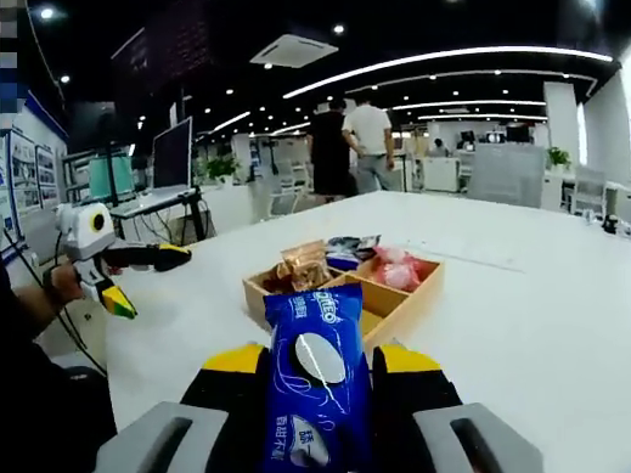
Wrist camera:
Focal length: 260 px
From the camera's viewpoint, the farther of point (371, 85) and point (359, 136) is point (371, 85).
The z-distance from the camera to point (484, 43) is 2.31 metres.
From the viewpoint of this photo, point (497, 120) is 4.64 metres away.
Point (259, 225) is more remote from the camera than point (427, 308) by 0.51 metres.
